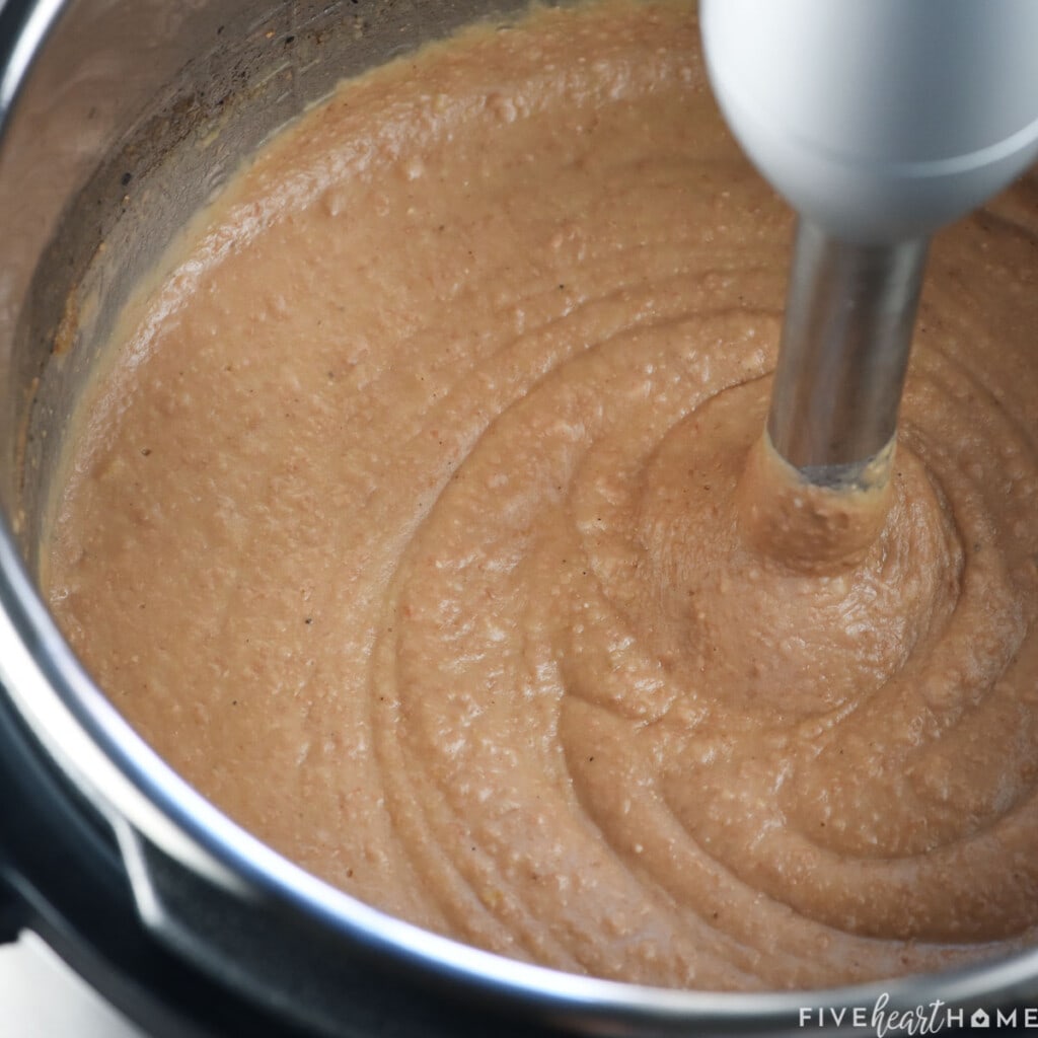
1. To grasp the immersion blender shaft at pixel 844,354, what opening width is needed? No need to be exact.
3 cm
2. Estimate how far from the lens the immersion blender shaft at pixel 844,354 is. No need to be exact.
47 cm
